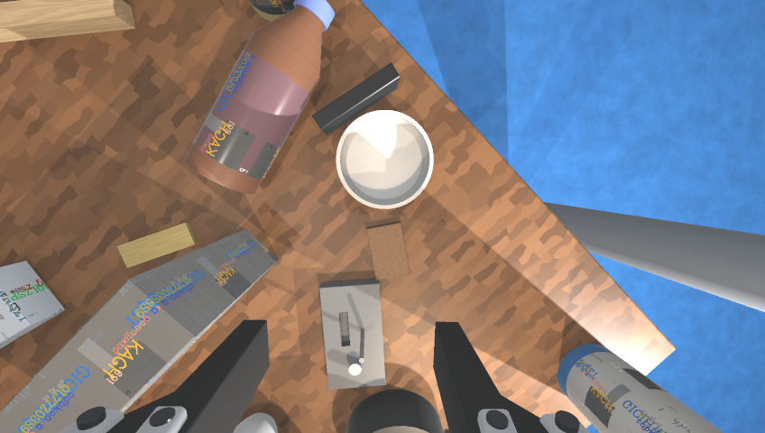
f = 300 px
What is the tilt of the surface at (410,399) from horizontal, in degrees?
90
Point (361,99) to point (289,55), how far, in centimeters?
6.1
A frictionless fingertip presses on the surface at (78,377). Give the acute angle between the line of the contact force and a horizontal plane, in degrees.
90
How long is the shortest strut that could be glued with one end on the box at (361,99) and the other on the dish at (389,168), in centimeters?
0.6
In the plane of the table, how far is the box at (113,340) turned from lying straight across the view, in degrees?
44
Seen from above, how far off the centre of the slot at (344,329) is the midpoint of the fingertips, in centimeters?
9.0
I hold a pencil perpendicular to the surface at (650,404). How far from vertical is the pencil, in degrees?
90
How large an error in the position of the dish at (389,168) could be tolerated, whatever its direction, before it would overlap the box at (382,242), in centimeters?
1.8
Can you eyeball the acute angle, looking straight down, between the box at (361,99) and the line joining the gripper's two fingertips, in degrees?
34
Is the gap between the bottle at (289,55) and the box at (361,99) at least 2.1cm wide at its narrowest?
No
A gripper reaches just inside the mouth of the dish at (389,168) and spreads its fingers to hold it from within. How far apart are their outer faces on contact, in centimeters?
8.1
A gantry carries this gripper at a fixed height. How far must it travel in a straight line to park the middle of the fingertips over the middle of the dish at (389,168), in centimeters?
7.8
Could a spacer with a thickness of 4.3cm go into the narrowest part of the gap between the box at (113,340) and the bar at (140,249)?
No
